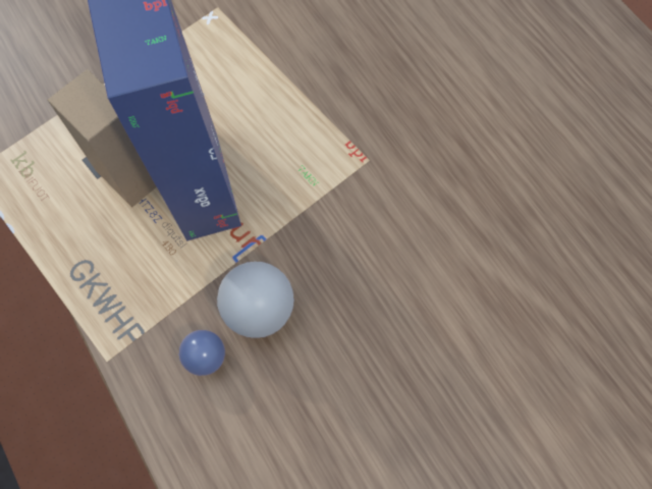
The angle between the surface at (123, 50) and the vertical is 90°.
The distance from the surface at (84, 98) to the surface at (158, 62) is 15.9 cm.
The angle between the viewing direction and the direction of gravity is 23°.
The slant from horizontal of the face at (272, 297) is 37°.
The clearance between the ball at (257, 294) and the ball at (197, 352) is 1.3 cm.
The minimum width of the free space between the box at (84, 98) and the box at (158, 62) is 0.6 cm.
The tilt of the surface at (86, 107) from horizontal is 0°.
